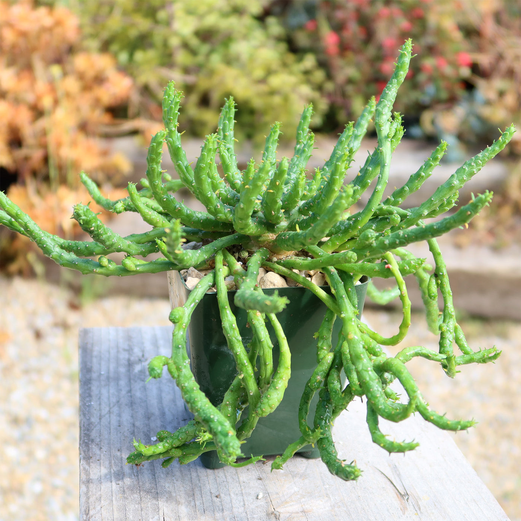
The true length of the green plastic pot located at 224,367, not its pixel size, is 98mm.
Seen from the camera, the green plastic pot located at 224,367 lies at a depth of 440mm.
